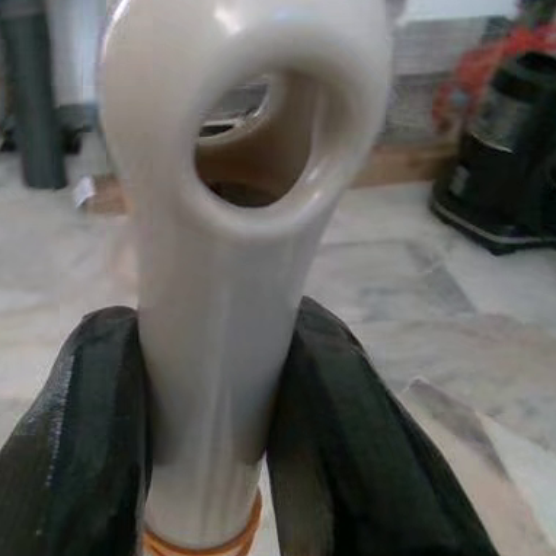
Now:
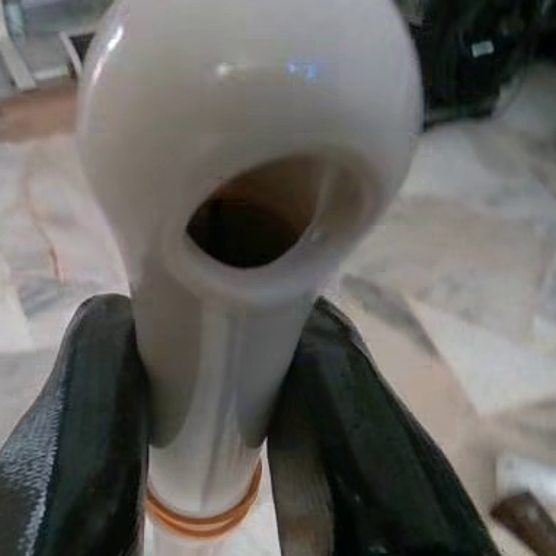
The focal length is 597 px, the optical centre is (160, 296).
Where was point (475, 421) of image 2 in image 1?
[546, 550]
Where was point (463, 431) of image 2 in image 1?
out of view
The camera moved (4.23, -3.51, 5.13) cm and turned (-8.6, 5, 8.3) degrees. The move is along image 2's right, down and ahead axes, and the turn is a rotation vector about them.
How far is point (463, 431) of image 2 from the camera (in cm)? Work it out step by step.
Same point in image 1: out of view, so can't triangulate
Depth by eye ≈ 90.8 cm
